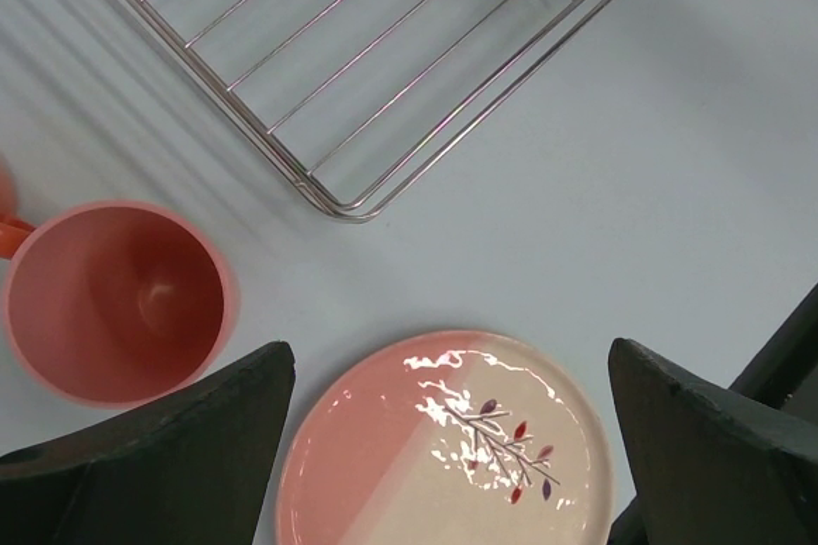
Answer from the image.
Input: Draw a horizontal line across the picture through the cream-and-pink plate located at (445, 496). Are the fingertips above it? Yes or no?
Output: Yes.
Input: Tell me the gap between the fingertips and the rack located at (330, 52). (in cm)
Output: The fingertips are 24.3 centimetres from the rack.
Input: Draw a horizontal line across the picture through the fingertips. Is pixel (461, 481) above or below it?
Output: In the picture, pixel (461, 481) is below the fingertips.
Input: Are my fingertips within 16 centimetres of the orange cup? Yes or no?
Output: no
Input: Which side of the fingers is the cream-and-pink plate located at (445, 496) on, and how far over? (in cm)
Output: 0.4 centimetres to the left to line up with the cream-and-pink plate.
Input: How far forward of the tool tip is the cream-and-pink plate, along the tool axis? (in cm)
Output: Around 3.4 centimetres forward.
